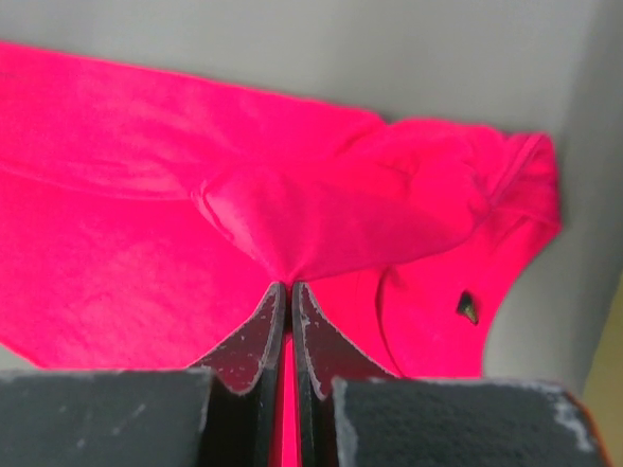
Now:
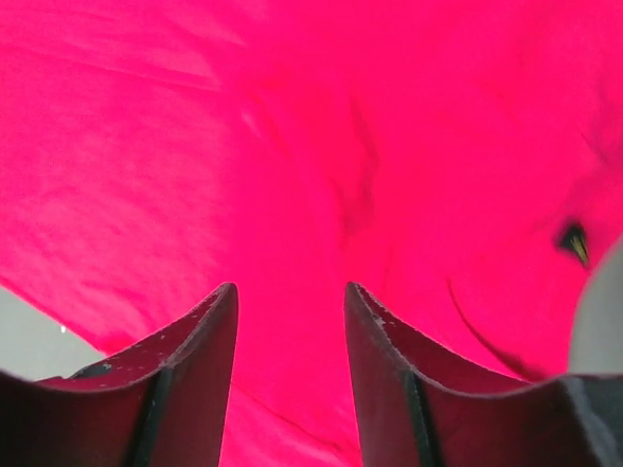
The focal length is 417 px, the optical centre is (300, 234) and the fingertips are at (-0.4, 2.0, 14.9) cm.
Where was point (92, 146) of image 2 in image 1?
[123, 261]
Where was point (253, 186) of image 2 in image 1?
[238, 283]
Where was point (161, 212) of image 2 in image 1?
[174, 307]
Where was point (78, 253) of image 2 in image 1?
[111, 344]
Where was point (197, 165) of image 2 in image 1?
[198, 270]
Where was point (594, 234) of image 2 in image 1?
[480, 301]
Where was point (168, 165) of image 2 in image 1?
[178, 271]
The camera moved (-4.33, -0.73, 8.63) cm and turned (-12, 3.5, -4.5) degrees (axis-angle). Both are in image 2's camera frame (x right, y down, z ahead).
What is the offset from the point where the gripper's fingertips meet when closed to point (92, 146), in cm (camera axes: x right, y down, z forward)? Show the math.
In image 1: (123, 261)
Lens distortion: small, but the parallax is too slight for a reliable depth
Depth ≈ 28.6 cm
Right of the camera = (x − centre x) × depth ÷ focal length = (92 − 300) × 28.6 ÷ 417 = -14.3 cm
Down from the camera = (y − centre y) × depth ÷ focal length = (146 − 234) × 28.6 ÷ 417 = -6.0 cm
Offset = (right, down, depth) − fingertips = (-14.3, -6.0, 28.6) − (-0.4, 2.0, 14.9) = (-13.9, -8.0, 13.7) cm
If I closed now, would that point be between the fingertips? no
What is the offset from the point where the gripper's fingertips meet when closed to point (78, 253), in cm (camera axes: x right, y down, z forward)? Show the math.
In image 1: (111, 344)
Lens distortion: small, but the parallax is too slight for a reliable depth
Depth ≈ 30.8 cm
Right of the camera ≈ -16.6 cm
Down from the camera ≈ 1.4 cm
Offset = (right, down, depth) − fingertips = (-16.6, 1.4, 30.8) − (-0.4, 2.0, 14.9) = (-16.2, -0.6, 15.9) cm
If I closed now, would that point be between the fingertips? no
